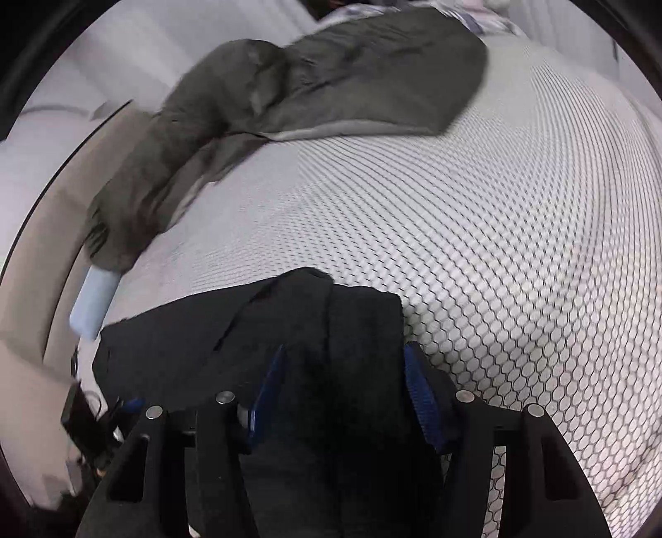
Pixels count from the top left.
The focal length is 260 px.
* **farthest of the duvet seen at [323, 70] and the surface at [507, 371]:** The duvet seen at [323, 70].
